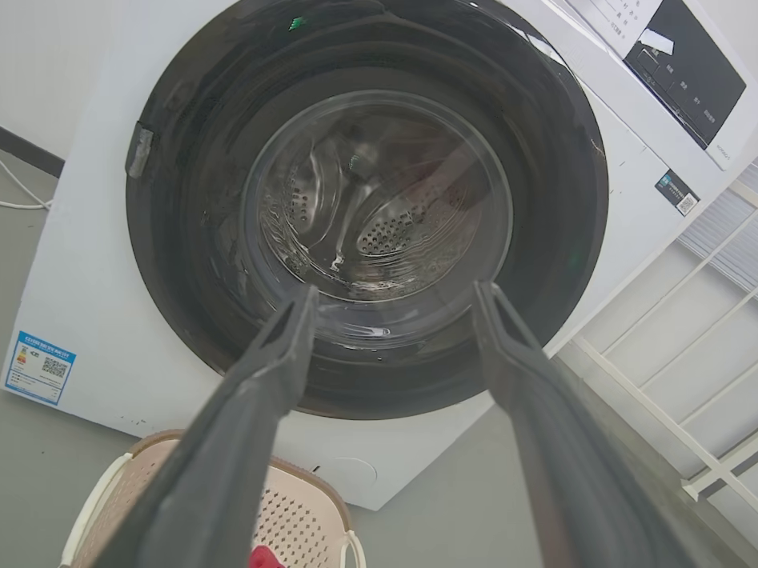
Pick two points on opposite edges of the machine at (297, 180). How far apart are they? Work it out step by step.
Actual size ≈ 62.0 cm
Edge pixels: (85, 114), (625, 283)
Size in pixels = √((625 - 85)² + (283 - 114)²) = 566 px
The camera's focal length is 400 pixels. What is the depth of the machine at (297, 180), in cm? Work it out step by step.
Distance = focal length × actual size / size in pixels = 400 × 62.0 / 566 = 43.8 cm
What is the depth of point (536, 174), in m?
0.402
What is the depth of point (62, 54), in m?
0.803
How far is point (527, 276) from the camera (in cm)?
45.8
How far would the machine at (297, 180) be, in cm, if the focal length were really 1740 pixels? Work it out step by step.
Distance = focal length × actual size / size in pixels = 1740 × 62.0 / 566 = 190.6 cm
